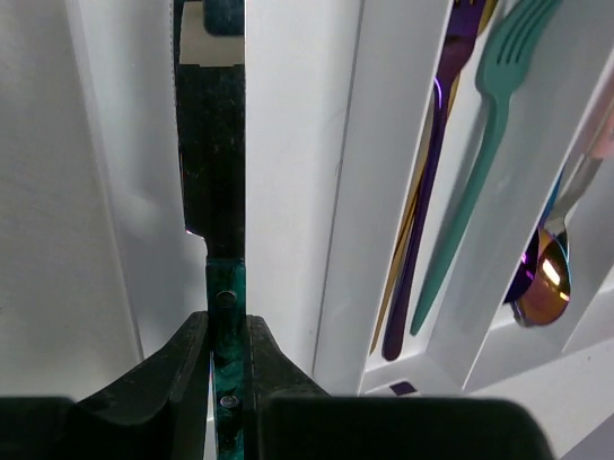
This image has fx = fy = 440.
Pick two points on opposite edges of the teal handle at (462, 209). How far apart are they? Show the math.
Physical size ≈ 12.7 cm
Opposite edges: (417, 333), (503, 101)
Size in pixels = sqrt((503 - 417)^2 + (333 - 101)^2) = 247 px
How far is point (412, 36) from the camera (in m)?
0.128
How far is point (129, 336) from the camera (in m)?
0.188
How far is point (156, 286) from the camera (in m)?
0.176
